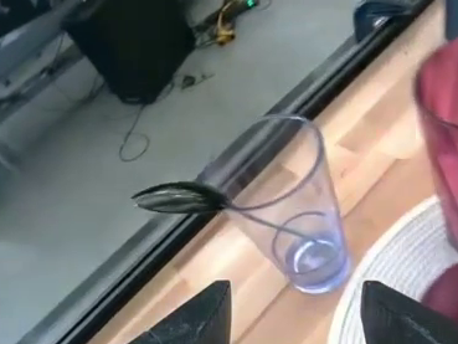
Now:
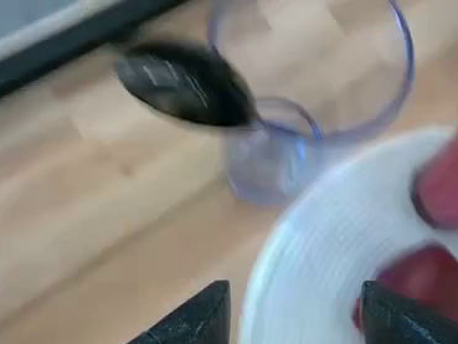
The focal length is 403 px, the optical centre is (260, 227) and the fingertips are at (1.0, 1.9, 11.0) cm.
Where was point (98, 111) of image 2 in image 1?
[201, 268]
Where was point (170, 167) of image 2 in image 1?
[252, 288]
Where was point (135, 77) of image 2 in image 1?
[148, 200]
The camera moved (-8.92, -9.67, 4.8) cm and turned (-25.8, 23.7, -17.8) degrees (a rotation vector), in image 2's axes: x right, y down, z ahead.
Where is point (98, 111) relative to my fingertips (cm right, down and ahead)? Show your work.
Same point in image 1: (201, 268)
Lens distortion: small
With the camera's turn undone = (201, 268) rotated by (25.8, -23.7, 17.8) degrees = (15, 13)
Shift in y = 13 - 111 = -98 px
Pixels from centre = 13 - 227 = -214 px
Depth = (focal length × move down - pixels from centre × move ahead) / shift = (403 × (-9.67) - (-214) × 4.8) / (-98) = (-3897.01 - (-1027.2)) / (-98) = -2869.81 / (-98) = 29.3 cm
Right of the camera = (x - centre x) × depth / focal length = (98 - 260) × 29.3 / 403 = -11.8 cm
Down from the camera = (y - centre y) × depth / focal length = (111 - 227) × 29.3 / 403 = -8.4 cm
From the fingertips = (right, down, depth) - fingertips = (-11.8, -8.4, 29.3) - (1.0, 1.9, 11.0) = (-12.8, -10.3, 18.3) cm
Would the fingertips close on that exact spot? no
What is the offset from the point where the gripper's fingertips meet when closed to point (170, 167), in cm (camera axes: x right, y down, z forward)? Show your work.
Same point in image 1: (252, 288)
Lens distortion: small
With the camera's turn undone = (252, 288) rotated by (25.8, -23.7, 17.8) degrees = (79, 63)
Shift in y = 63 - 167 = -104 px
Pixels from centre = 63 - 227 = -164 px
Depth = (focal length × move down - pixels from centre × move ahead) / shift = (403 × (-9.67) - (-164) × 4.8) / (-104) = (-3897.01 - (-787.2)) / (-104) = -3109.81 / (-104) = 29.9 cm
Right of the camera = (x - centre x) × depth / focal length = (170 - 260) × 29.9 / 403 = -6.7 cm
Down from the camera = (y - centre y) × depth / focal length = (167 - 227) × 29.9 / 403 = -4.5 cm
From the fingertips = (right, down, depth) - fingertips = (-6.7, -4.5, 29.9) - (1.0, 1.9, 11.0) = (-7.7, -6.4, 18.9) cm
Would the fingertips close on that exact spot? no
